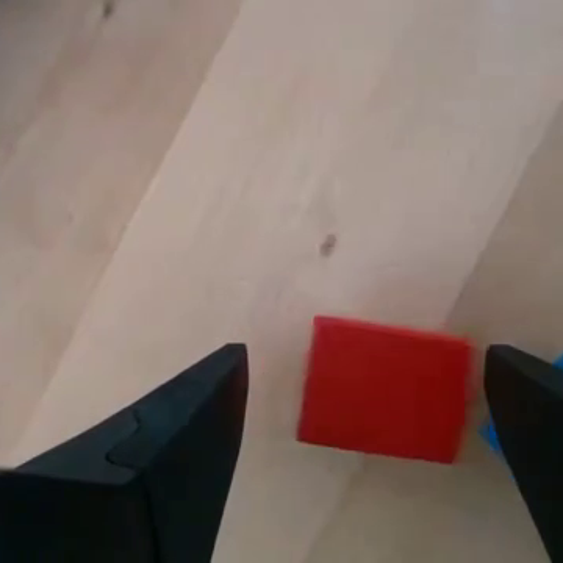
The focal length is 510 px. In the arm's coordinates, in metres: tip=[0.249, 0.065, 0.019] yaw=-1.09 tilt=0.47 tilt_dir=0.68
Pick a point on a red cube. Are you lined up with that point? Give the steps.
Red cube: pixel (385, 388)
Spot straight below the gripper: (365, 374)
Gap right in the image ≈ 0.004 m
Gap up in the image ≈ -0.003 m
Image right, in the arm's axes = (cos(yaw), sin(yaw)) = (cos(-1.09), sin(-1.09)) = (0.462, -0.887)
Image up, in the arm's axes = (-sin(yaw), cos(yaw)) = (0.887, 0.462)
Move = gap right × image right + gap up × image up = 0.004 × (0.462, -0.887) + (-0.003) × (0.887, 0.462) = (-0.001, -0.005) m
Goal = tip + move = (0.249, 0.065) + (-0.001, -0.005) = (0.248, 0.060) m
Length of the move = √((-0.001)² + (-0.005)²) = 0.005 m
Lined up (within 0.02 m)? 0.005 < 0.02, so yes
